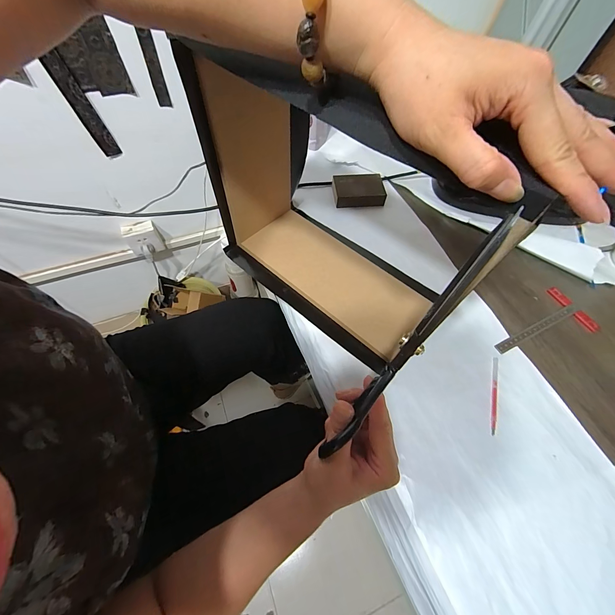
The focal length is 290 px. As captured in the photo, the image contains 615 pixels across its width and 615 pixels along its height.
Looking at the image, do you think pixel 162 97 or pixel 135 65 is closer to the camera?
pixel 135 65

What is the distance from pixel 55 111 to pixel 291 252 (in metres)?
0.573

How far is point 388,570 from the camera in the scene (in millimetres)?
847

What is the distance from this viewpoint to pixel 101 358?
26.2cm

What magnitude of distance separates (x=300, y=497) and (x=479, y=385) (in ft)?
0.898

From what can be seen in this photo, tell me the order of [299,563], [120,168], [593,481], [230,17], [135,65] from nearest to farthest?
[230,17], [593,481], [135,65], [120,168], [299,563]

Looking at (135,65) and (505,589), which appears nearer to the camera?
(505,589)

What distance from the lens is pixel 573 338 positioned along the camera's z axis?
0.437 metres

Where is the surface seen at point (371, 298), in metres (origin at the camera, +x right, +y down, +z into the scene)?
(0.099, -0.014, 0.450)

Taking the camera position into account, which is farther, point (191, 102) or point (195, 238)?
point (195, 238)

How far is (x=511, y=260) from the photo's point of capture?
517mm

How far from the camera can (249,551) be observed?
0.933 ft

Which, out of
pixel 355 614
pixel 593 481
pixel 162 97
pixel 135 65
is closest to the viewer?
pixel 593 481

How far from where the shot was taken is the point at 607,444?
360 millimetres

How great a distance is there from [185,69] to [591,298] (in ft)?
2.140

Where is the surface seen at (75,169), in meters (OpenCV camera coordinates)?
(-0.532, -0.315, 0.666)

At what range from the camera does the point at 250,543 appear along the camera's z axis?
0.288 m

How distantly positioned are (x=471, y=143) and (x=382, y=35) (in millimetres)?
78

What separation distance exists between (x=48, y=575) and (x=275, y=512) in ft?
0.581

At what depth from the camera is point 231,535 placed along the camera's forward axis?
0.306 metres

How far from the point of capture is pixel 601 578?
0.291 metres

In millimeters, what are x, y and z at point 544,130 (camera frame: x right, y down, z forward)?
(123, -92, 151)

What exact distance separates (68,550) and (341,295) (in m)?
0.380
